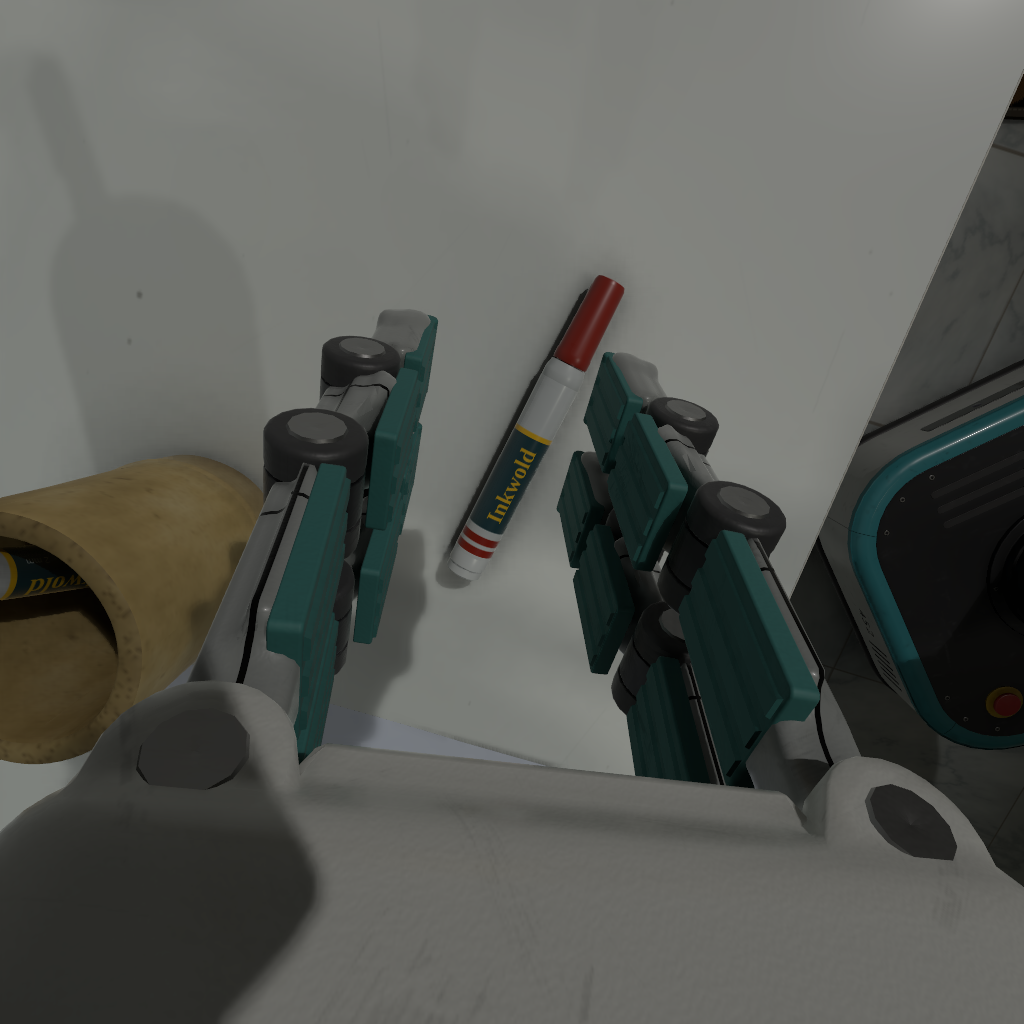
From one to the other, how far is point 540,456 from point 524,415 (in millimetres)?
19

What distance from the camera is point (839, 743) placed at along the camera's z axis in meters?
0.07

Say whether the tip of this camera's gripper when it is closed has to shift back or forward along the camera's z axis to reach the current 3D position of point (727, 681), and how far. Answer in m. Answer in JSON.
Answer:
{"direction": "back", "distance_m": 0.064}

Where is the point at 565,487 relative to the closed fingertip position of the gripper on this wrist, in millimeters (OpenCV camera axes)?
(16, 6, 24)

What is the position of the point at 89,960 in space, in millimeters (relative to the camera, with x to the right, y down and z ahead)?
(-24, 25, 36)

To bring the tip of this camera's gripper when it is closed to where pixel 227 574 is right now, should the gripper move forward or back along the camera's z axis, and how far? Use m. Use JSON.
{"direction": "forward", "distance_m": 0.098}

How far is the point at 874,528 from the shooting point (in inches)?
32.16

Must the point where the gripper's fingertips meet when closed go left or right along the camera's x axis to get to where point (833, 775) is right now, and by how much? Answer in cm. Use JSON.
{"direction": "right", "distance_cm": 3.3}

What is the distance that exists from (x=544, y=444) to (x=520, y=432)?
0.037 ft

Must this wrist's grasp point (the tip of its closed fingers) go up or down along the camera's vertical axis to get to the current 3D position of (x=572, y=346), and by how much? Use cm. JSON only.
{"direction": "up", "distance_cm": 5.5}

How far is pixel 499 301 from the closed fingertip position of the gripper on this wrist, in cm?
14.3

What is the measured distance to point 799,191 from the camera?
0.25 m

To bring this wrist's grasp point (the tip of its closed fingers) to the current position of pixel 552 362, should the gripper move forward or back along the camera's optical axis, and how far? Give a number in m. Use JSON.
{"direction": "forward", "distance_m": 0.112}

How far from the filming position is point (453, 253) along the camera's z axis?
265 millimetres

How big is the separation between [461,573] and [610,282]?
136 millimetres

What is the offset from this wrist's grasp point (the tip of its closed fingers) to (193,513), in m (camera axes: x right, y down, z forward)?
(-0.119, 0.013, 0.092)

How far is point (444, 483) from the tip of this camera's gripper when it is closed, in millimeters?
143

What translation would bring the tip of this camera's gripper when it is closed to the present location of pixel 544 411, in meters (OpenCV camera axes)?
(0.015, -0.029, 0.113)

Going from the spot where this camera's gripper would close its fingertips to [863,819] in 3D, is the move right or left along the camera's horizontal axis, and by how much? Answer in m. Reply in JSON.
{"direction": "right", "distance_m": 0.033}

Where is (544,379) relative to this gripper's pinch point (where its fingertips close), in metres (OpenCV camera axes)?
(0.015, -0.042, 0.113)
